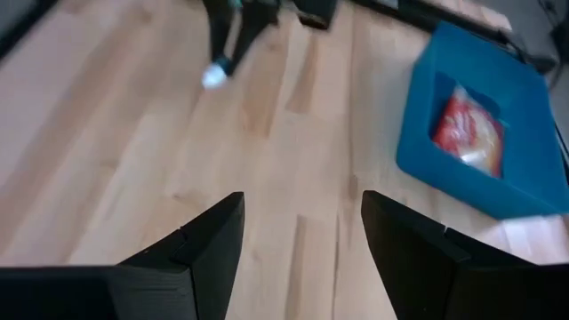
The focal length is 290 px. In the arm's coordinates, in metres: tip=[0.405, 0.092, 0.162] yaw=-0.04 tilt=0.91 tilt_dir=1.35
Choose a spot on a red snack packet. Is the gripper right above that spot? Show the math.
Red snack packet: pixel (468, 136)
Where the gripper would land: (250, 276)
Error right in the image ≈ 0.287 m
Error up in the image ≈ 0.186 m
Image right, in the arm's axes = (cos(yaw), sin(yaw)) = (cos(-0.04), sin(-0.04)) = (0.999, -0.040)
Image up, in the arm's axes = (-sin(yaw), cos(yaw)) = (0.040, 0.999)
Move = error right * image right + error up * image up = 0.287 * (0.999, -0.040) + 0.186 * (0.040, 0.999) = (0.294, 0.174) m
Goal = tip + move = (0.405, 0.092) + (0.294, 0.174) = (0.699, 0.266) m
Length of the move = sqrt(0.294^2 + 0.174^2) = 0.342 m
Lined up (within 0.02 m)? 0.342 >= 0.02, so no
